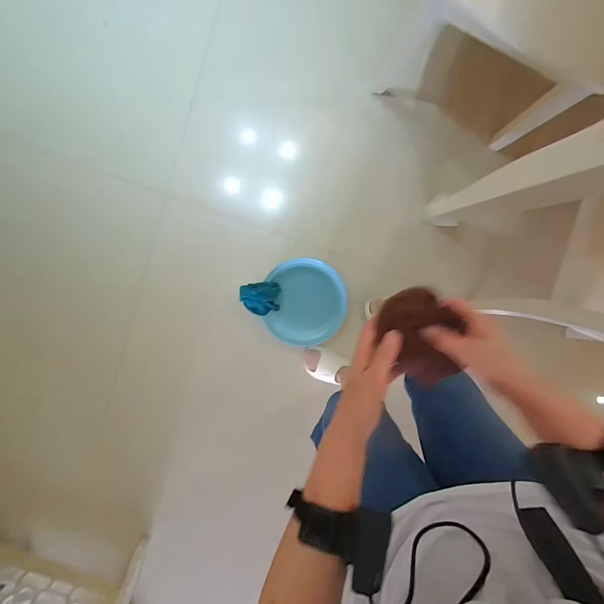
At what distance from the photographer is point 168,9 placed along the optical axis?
1273 mm

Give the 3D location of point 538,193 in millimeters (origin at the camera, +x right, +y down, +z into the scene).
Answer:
(600, -275, 825)

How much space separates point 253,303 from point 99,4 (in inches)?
49.38

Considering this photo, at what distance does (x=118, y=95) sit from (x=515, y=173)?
4.936 ft

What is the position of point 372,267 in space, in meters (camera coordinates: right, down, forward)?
(0.227, -0.110, 1.050)

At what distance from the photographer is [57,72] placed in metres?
1.254

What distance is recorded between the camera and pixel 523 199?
0.863 metres

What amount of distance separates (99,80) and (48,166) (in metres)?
0.399

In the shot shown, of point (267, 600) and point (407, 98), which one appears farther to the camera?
point (407, 98)

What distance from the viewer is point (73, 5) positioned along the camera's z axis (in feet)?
3.892

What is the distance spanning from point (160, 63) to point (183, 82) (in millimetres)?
103

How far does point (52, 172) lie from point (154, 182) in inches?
14.97

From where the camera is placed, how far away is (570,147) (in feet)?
1.649

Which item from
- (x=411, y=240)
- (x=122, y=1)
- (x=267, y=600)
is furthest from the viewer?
(x=122, y=1)

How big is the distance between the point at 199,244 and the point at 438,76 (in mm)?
1053

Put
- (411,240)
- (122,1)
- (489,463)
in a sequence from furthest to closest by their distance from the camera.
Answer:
(122,1) > (411,240) > (489,463)

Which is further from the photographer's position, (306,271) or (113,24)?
(113,24)

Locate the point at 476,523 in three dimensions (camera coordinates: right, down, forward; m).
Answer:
(0.214, 0.272, 0.398)

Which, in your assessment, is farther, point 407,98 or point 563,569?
point 407,98

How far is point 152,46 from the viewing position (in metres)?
1.304

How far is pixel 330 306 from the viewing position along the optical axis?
1.038 metres

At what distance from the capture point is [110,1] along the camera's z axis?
47.16 inches

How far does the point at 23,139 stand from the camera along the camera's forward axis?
4.063 feet
